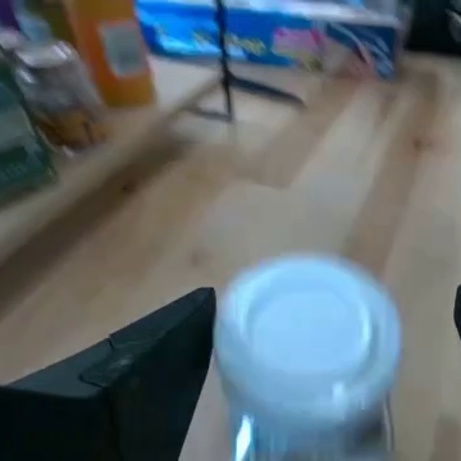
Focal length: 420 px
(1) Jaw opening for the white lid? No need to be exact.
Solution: Roughly 43 millimetres
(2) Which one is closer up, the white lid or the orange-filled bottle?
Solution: The white lid
